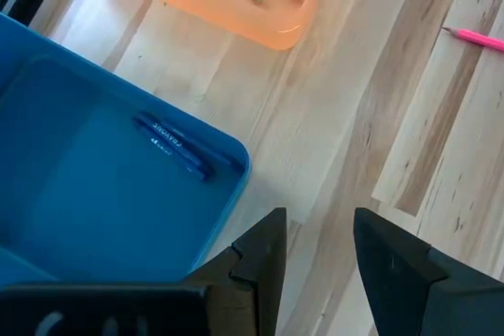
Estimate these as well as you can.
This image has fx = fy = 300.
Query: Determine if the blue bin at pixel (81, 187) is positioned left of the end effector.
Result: yes
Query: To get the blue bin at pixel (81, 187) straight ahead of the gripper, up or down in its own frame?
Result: down
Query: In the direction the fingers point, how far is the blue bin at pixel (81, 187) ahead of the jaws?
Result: 5.9 inches
